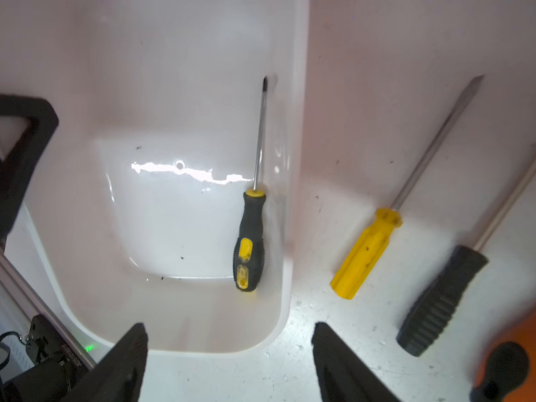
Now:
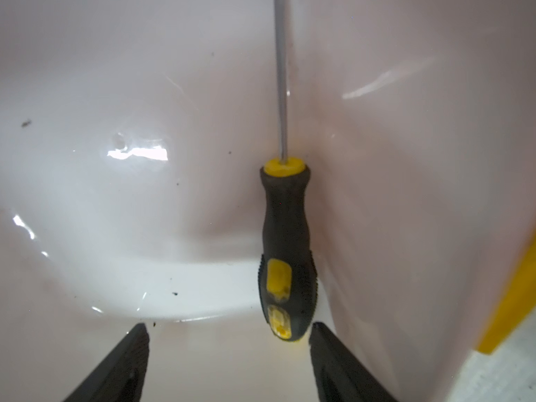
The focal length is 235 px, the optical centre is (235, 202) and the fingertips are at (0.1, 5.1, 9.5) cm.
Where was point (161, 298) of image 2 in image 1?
[172, 261]
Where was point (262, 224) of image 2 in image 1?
[240, 221]
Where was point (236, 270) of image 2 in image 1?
[221, 251]
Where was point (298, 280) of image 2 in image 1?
[255, 251]
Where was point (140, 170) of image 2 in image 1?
[185, 181]
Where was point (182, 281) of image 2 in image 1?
[188, 251]
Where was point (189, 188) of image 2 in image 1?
[207, 196]
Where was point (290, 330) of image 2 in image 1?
[248, 281]
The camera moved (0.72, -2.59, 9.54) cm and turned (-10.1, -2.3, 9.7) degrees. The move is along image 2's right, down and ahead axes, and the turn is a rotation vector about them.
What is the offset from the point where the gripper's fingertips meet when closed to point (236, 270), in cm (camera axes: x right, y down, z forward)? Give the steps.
Same point in image 1: (221, 251)
Lens distortion: small
Without the rotation = (221, 251) rotated by (10.1, 2.3, -9.7) degrees = (235, 210)
Disparity in y = 210 − 270 = -60 px
Pixels from centre = 210 − 202 = 8 px
Depth = (focal length × move down − pixels from centre × move ahead) / disparity = (235 × (-2.59) − 8 × 9.54) / (-60) = (-608.65 − 76.32) / (-60) = -684.97 / (-60) = 11.4 cm
Right of the camera ≈ 0.0 cm
Down from the camera ≈ 3.1 cm
From the fingertips = (right, down, depth) − fingertips = (0.0, 3.1, 11.4) − (0.1, 5.1, 9.5) = (-0.1, -2.0, 1.9) cm
If I closed now, would that point be between the fingertips? no
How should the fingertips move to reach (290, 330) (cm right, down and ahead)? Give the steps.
Same point in image 1: (248, 281)
Lens distortion: small
Without the rotation = (248, 281) rotated by (10.1, 2.3, -9.7) degrees = (266, 234)
Disparity in y = 234 − 330 = -96 px
Pixels from centre = 234 − 202 = 32 px
Depth = (focal length × move down − pixels from centre × move ahead) / disparity = (235 × (-2.59) − 32 × 9.54) / (-96) = (-608.65 − 305.28) / (-96) = -913.93 / (-96) = 9.5 cm
Right of the camera ≈ 2.3 cm
Down from the camera ≈ 4.9 cm
From the fingertips = (right, down, depth) − fingertips = (2.3, 4.9, 9.5) − (0.1, 5.1, 9.5) = (2.2, -0.2, 0.0) cm
If I closed now, would that point be between the fingertips? maybe
